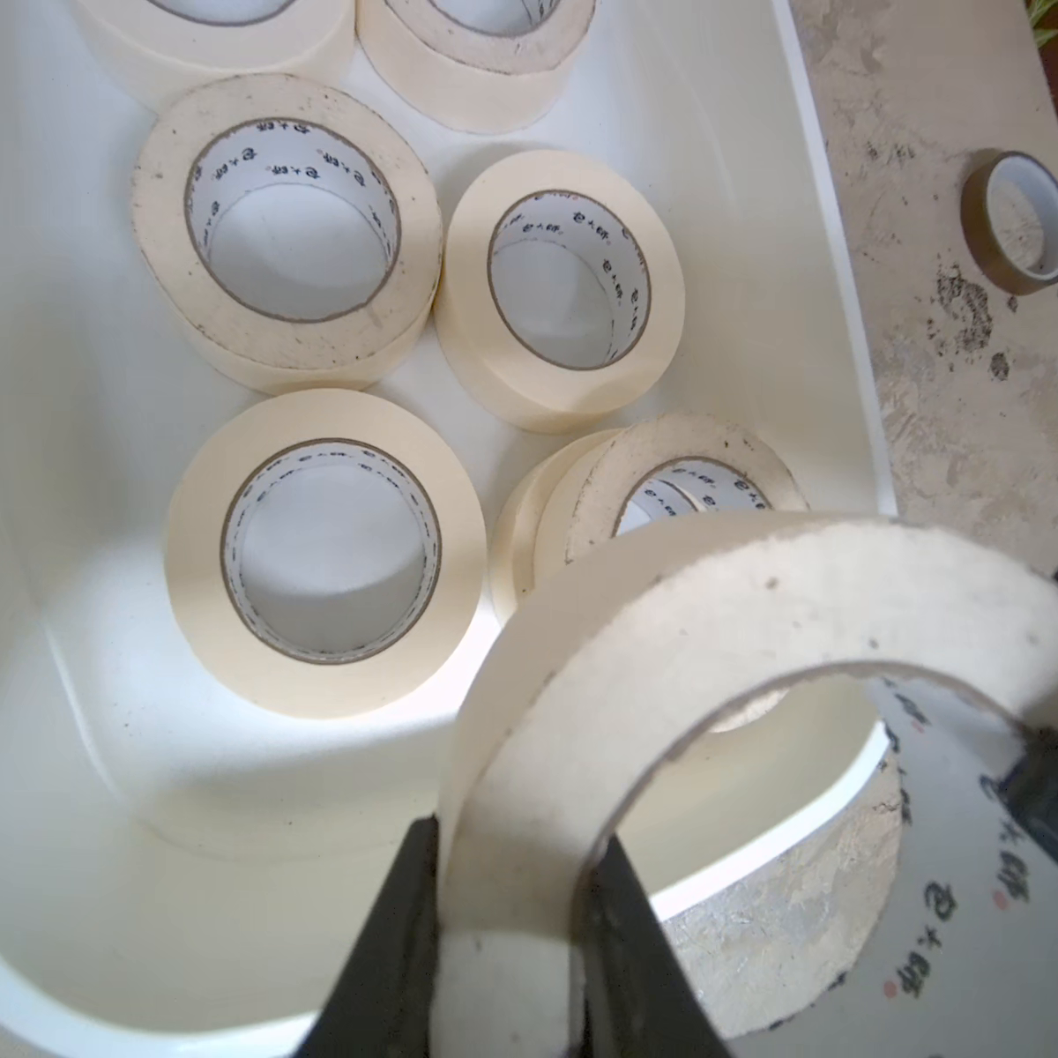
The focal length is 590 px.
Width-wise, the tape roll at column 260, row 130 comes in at 11.3 centimetres.
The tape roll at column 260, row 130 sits 23.8 centimetres from the camera.
